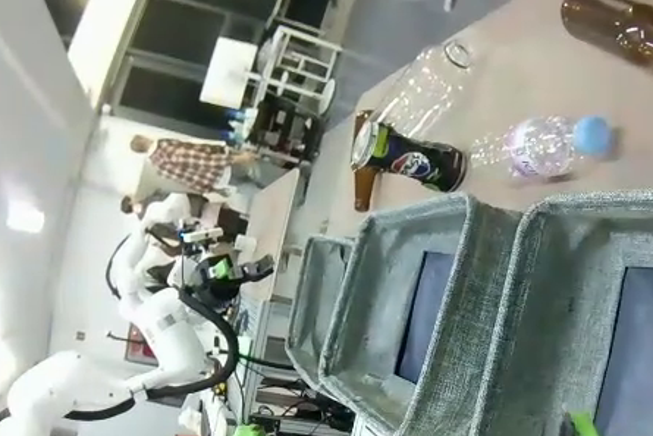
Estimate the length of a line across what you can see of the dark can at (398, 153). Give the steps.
Physical span ≈ 14.0 cm
Opposite edges: (355, 143), (465, 170)
Apparent span = √((465 − 355)² + (170 − 143)²) = 113 px
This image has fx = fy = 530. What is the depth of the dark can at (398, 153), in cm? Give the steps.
Distance from the camera = focal length × physical span ÷ apparent span = 530 × 14.0 ÷ 113 = 65.7 cm
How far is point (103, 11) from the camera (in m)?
4.590
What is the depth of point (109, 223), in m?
5.087
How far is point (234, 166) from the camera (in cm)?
455.3
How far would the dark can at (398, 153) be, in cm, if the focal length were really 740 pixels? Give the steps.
Distance from the camera = focal length × physical span ÷ apparent span = 740 × 14.0 ÷ 113 = 91.7 cm
